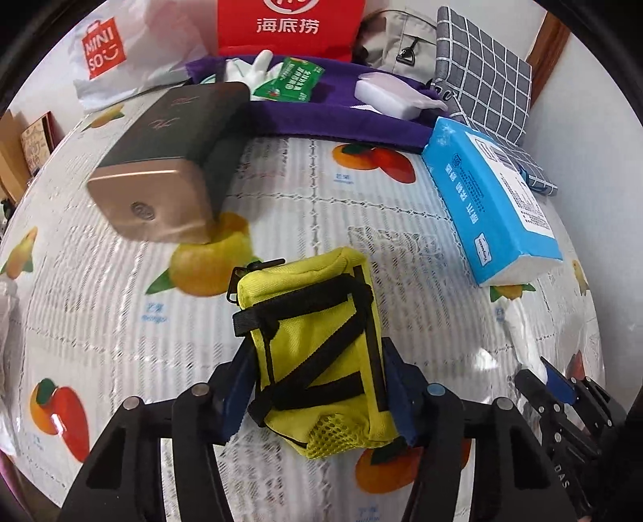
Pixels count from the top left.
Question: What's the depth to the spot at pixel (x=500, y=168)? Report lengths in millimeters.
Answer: 157 mm

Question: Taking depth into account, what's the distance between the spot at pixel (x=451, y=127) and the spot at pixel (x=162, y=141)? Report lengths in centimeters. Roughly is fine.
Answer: 23 cm

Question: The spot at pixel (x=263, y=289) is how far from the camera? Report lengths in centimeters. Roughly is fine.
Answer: 11 cm

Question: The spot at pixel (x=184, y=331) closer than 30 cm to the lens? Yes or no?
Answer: yes

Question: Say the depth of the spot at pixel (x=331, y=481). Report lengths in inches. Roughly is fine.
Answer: 4 in

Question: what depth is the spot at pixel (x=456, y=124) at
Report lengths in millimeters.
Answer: 175 mm

